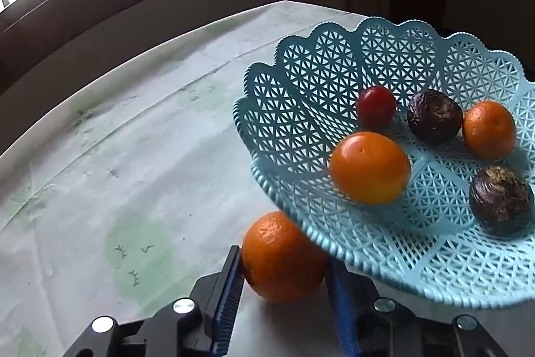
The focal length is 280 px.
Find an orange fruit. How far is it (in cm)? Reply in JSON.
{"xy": [285, 266], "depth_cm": 9.9}
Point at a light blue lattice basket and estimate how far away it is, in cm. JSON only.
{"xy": [423, 243], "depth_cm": 12.3}
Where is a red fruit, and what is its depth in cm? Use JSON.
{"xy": [376, 106], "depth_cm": 16.7}
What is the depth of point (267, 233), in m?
0.106
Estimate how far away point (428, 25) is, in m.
0.178
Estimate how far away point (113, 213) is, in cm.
16.3
